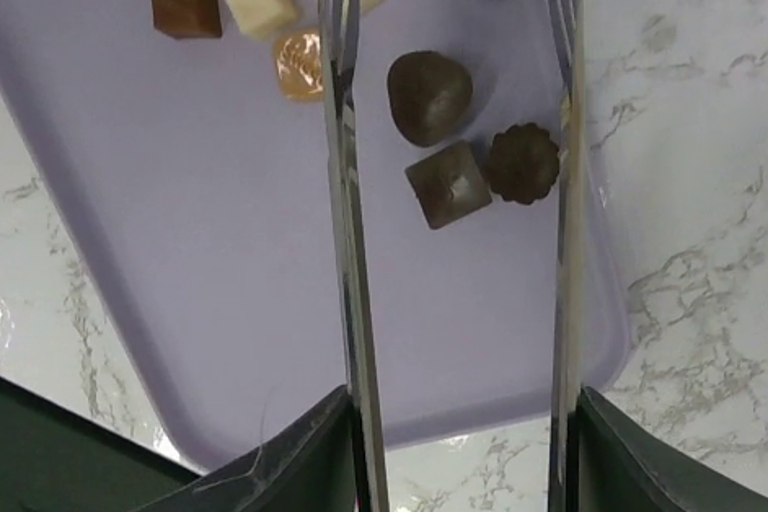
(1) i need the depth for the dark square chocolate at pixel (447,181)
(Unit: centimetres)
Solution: 24.2 cm
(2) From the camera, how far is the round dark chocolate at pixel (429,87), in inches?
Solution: 9.1 in
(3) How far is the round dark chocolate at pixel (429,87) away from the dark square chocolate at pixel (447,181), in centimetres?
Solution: 3.5 cm
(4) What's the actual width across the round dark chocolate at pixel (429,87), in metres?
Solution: 0.030 m
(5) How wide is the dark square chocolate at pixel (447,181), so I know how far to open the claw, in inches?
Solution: 1.0 in
